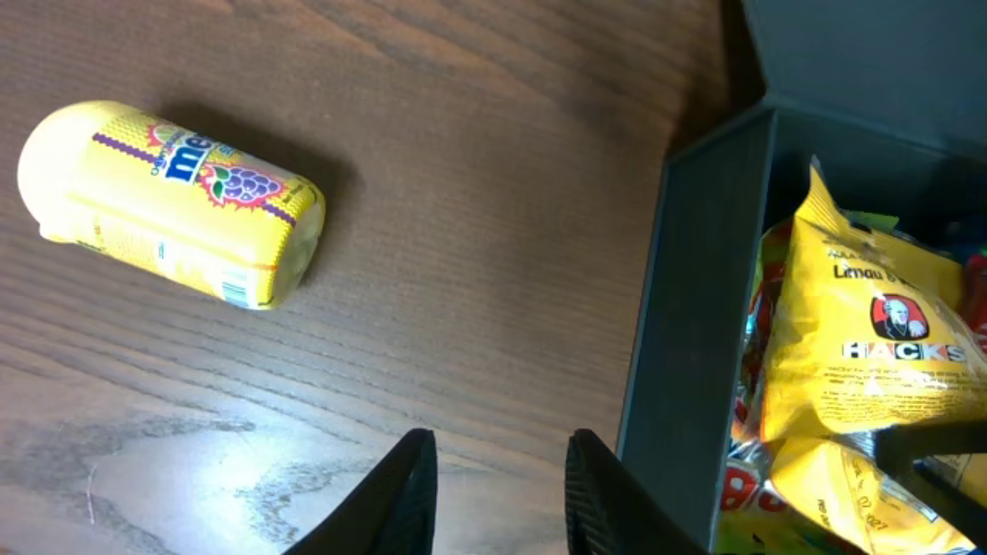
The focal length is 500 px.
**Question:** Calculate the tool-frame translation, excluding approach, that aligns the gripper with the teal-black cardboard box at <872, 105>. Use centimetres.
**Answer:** right by 14.2 centimetres, up by 4.9 centimetres

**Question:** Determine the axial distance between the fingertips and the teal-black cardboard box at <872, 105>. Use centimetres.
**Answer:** 12.6 centimetres

